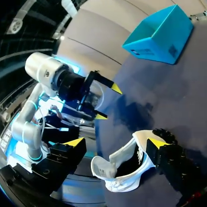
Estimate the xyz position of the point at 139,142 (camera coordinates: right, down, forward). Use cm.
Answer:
(6.3, 7.1, 14.2)

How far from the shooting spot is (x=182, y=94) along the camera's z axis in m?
0.188

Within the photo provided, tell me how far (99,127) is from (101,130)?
0.208 feet

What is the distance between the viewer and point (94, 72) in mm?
242

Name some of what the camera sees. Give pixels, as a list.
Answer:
- sneaker (123,170)

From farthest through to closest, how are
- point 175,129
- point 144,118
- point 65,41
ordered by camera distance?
point 65,41
point 144,118
point 175,129

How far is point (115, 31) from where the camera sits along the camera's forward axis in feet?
4.109

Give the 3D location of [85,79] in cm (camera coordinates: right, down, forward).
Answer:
(-5.0, -6.6, 24.7)

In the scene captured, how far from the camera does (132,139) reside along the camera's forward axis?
0.205m

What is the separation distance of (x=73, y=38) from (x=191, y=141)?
2.040m

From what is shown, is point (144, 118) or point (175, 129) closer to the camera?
point (175, 129)

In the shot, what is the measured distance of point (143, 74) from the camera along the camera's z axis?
0.418 m

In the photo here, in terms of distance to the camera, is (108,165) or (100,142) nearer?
(108,165)

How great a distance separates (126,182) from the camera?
15.5 centimetres

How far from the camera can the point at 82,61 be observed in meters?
1.734

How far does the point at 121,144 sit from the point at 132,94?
0.245 metres

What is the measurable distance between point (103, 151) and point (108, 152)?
0.177ft

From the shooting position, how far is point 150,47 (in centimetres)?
26.3
